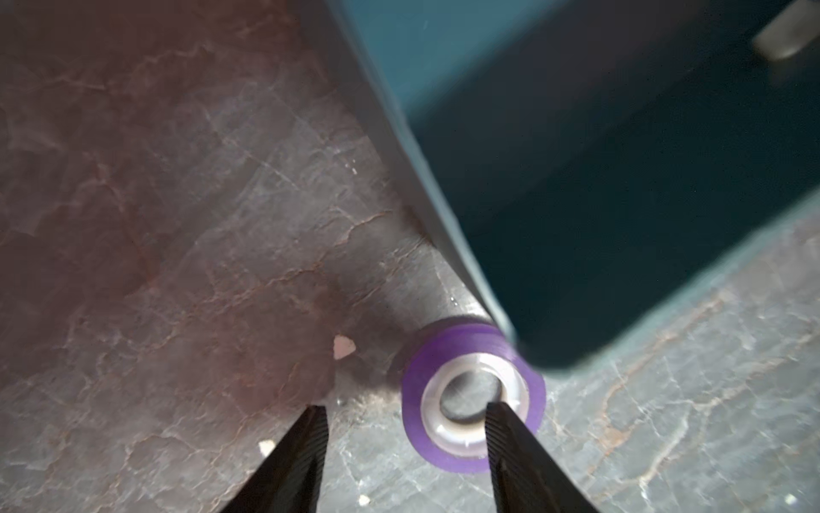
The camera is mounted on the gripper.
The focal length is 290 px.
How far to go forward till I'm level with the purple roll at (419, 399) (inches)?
0.3

